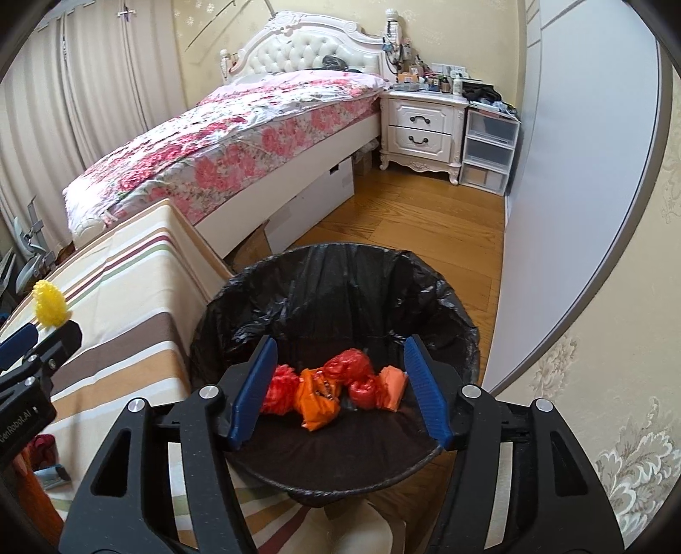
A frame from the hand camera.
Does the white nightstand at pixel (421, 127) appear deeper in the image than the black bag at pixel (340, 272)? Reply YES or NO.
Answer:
YES
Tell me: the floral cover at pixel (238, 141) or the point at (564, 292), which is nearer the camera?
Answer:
the point at (564, 292)
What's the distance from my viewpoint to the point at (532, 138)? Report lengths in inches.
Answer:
roughly 29.5 in
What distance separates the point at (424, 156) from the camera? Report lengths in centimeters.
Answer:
roughly 144.5 cm
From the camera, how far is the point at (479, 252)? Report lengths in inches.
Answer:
roughly 41.9 in
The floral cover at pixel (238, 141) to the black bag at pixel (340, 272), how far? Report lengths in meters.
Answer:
roughly 0.644 m
